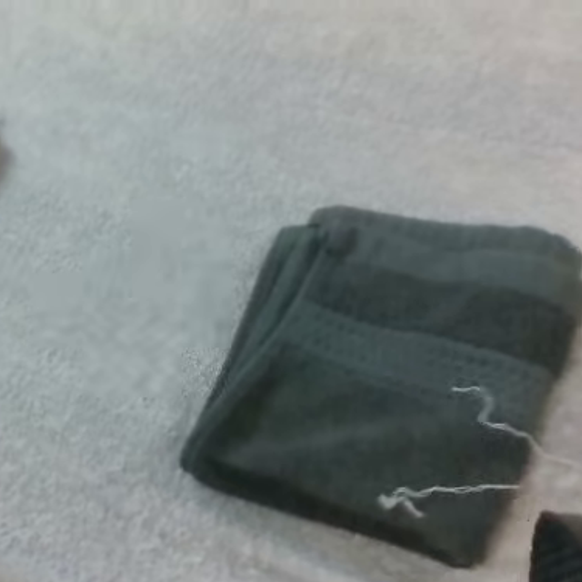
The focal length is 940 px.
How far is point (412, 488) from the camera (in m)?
0.416
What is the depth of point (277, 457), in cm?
44.0
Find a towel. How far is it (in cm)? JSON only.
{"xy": [384, 317], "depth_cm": 45.1}
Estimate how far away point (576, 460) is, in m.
0.403
